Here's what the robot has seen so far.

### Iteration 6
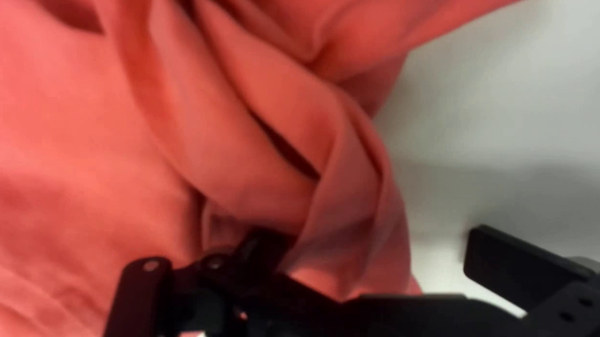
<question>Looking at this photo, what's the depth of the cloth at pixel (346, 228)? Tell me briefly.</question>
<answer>Looks like 12.2 cm.</answer>
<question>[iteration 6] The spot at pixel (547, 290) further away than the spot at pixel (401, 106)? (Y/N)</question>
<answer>N</answer>
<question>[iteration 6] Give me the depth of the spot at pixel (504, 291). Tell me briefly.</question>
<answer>Looks like 12.8 cm.</answer>

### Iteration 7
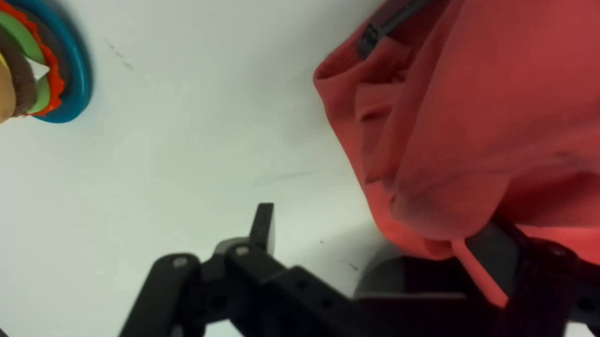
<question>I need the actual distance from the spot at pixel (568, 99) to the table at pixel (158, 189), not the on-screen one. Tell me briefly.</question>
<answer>The distance is about 26.3 cm.</answer>
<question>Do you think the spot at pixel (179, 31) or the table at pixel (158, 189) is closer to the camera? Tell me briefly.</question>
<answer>That's the spot at pixel (179, 31).</answer>
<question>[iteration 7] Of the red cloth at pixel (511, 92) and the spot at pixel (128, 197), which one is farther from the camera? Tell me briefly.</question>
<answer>The spot at pixel (128, 197) is deeper.</answer>

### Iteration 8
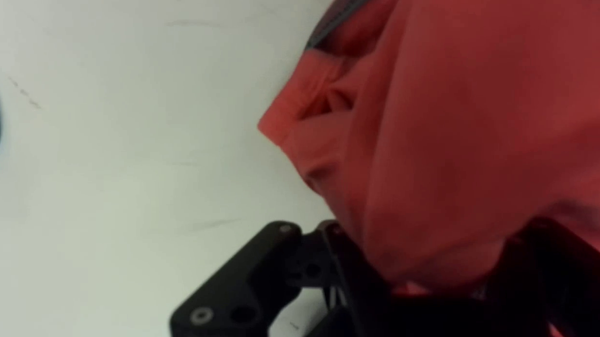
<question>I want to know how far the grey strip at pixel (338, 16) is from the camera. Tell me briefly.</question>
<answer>13.8 cm or so.</answer>
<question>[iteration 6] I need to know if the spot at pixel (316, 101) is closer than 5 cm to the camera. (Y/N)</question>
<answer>N</answer>
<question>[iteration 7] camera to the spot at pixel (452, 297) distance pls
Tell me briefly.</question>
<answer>The camera is 9.6 cm from the spot at pixel (452, 297).</answer>
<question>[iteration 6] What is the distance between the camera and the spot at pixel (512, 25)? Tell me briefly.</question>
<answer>About 11.1 cm from the camera.</answer>
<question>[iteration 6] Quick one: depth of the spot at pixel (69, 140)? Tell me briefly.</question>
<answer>The spot at pixel (69, 140) sits about 13.4 cm away.</answer>
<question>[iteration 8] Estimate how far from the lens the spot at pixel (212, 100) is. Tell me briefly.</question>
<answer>About 17.6 cm from the camera.</answer>
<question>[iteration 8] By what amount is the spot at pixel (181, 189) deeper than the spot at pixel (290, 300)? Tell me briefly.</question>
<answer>That's about 8.1 cm.</answer>
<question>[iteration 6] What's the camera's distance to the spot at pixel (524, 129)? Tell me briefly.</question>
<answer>Somewhere near 12.2 cm.</answer>
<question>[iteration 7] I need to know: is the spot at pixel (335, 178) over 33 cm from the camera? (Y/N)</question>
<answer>N</answer>
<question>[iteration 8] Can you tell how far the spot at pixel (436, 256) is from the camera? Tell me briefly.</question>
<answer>That's 10.4 cm.</answer>
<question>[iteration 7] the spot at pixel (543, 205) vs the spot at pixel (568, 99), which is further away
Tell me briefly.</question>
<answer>I think the spot at pixel (543, 205).</answer>
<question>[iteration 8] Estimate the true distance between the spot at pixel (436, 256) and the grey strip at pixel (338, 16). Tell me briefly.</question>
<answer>Looks like 9.5 cm.</answer>
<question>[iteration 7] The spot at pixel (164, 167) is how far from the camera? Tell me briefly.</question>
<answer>Estimated at 26.8 cm.</answer>
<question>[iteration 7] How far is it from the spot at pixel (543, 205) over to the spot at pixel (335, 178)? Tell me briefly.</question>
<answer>It's about 11.6 cm.</answer>
